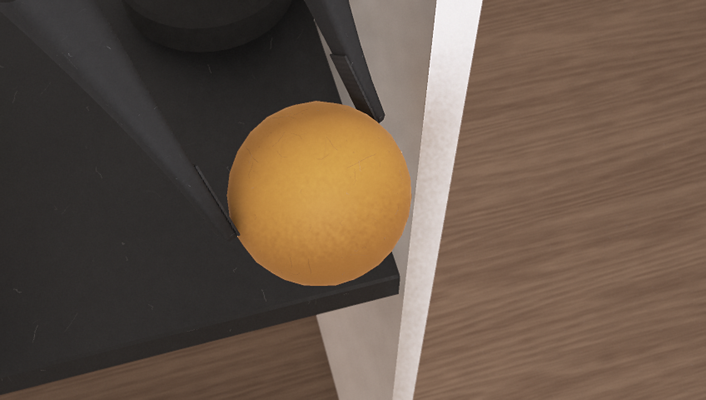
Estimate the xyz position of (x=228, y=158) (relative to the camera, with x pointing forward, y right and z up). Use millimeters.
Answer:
(626, -92, 30)

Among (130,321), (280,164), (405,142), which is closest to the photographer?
(280,164)

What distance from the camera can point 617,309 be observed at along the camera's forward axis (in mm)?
1573

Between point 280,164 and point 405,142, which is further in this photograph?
point 405,142

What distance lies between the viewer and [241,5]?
2.157ft

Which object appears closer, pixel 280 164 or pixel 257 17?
pixel 280 164

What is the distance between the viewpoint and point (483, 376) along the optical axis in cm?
150.8

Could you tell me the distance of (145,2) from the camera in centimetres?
66.0

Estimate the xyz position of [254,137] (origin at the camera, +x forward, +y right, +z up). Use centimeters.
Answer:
(33.9, -3.9, 2.5)

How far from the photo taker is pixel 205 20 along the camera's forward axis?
2.131 ft

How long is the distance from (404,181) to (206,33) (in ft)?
1.185

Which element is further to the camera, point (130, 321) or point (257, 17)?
point (257, 17)

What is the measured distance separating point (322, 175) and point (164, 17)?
1.248 ft

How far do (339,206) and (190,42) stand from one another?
1.261ft

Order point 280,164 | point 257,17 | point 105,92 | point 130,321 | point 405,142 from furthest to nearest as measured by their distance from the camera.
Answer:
point 257,17 → point 130,321 → point 405,142 → point 280,164 → point 105,92

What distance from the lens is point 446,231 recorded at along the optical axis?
1661 mm

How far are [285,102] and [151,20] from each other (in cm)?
12.2

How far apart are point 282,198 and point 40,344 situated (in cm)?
30.5

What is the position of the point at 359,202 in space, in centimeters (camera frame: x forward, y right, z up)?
(32.5, 0.2, -0.1)

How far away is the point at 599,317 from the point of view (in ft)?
5.134

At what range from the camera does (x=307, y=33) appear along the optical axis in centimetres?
68.9

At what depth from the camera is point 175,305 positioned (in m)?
0.565

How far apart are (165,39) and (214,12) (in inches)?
1.87
